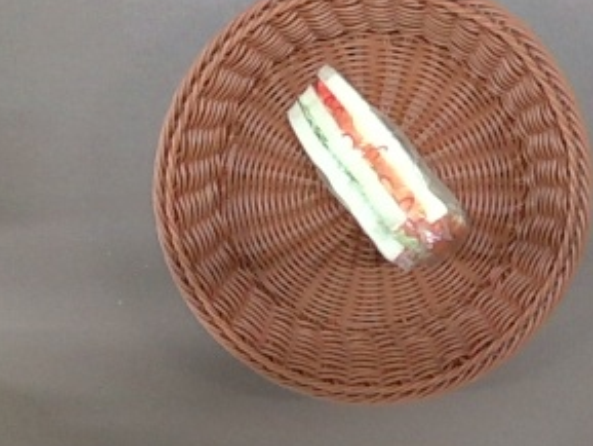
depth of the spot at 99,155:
60 cm
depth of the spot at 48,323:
62 cm
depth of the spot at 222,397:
62 cm
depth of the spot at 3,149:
60 cm
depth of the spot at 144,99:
59 cm
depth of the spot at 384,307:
59 cm
